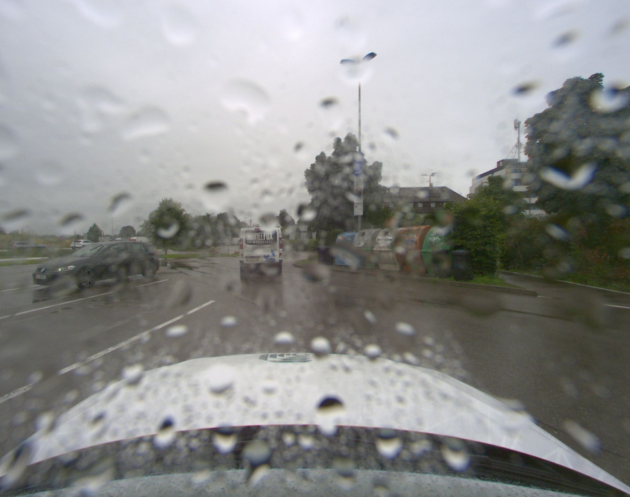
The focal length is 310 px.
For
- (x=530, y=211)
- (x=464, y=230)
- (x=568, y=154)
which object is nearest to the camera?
(x=464, y=230)

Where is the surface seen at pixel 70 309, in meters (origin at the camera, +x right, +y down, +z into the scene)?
(-5.40, 1.35, 6.37)

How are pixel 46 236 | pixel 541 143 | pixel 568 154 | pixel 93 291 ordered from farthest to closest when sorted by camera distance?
pixel 46 236
pixel 541 143
pixel 568 154
pixel 93 291

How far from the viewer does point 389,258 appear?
12785mm

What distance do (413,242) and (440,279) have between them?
202cm

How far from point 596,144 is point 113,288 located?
1578 centimetres

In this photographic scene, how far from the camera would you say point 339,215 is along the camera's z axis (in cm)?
1819

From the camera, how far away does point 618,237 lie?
38.0 ft

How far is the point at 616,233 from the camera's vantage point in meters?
12.0

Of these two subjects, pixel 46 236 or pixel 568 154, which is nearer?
pixel 568 154

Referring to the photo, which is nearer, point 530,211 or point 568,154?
point 568,154

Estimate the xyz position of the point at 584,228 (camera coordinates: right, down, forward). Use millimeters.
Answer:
(8104, -616, 10493)

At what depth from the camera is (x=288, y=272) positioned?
13589mm

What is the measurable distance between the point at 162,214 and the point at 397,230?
2348cm

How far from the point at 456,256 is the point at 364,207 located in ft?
21.6

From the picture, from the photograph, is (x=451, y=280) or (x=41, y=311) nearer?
(x=41, y=311)

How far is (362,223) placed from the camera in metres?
19.7

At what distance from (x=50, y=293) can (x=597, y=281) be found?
16.3 meters

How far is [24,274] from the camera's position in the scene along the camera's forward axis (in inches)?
499

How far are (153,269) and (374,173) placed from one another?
13.4 meters

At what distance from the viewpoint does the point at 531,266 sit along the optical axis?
1538 centimetres

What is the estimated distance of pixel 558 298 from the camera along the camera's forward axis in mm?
7784

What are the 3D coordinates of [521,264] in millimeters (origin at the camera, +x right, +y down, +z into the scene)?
(9421, 711, 15690)
